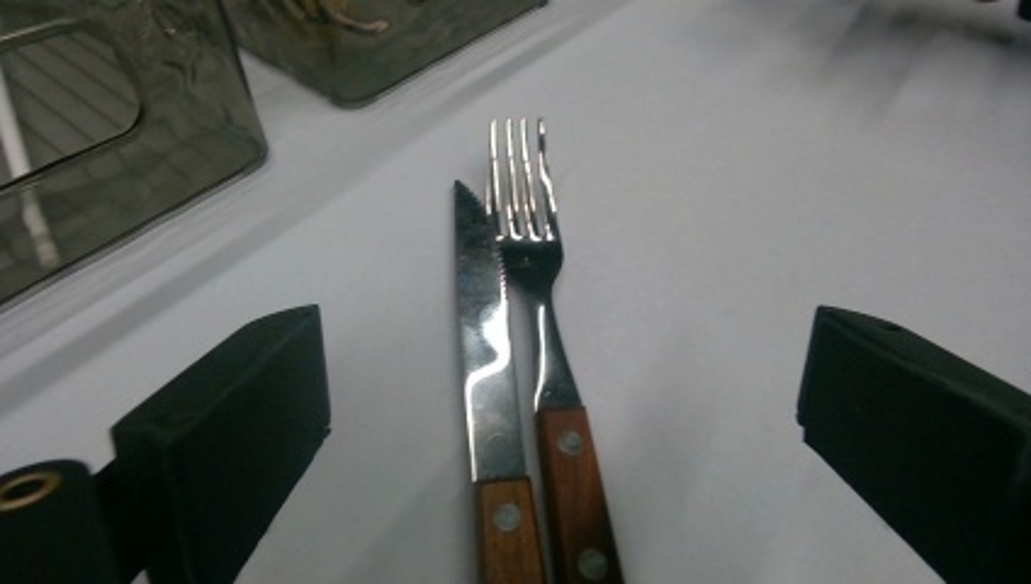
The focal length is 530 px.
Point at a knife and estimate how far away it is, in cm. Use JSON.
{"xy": [506, 512], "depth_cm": 11.7}
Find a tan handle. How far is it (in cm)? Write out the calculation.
Pixel: (584, 556)
Edges: (549, 503), (601, 492)
Size in pixels = √((601 - 549)² + (503 - 492)²) = 53 px
Actual size ≈ 1.2 cm
Distance = focal length × actual size / size in pixels = 530 × 1.2 / 53 = 12.0 cm
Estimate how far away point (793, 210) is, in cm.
20.5
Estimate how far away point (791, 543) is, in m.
0.128
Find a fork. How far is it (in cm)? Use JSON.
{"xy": [521, 193], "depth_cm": 19.6}
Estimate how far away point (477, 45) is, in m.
0.255
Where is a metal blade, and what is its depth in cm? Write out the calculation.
Pixel: (487, 375)
Edges: (461, 332), (507, 327)
Size in pixels = √((507 - 461)² + (332 - 327)²) = 46 px
Actual size ≈ 1.3 cm
Distance = focal length × actual size / size in pixels = 530 × 1.3 / 46 = 15.0 cm
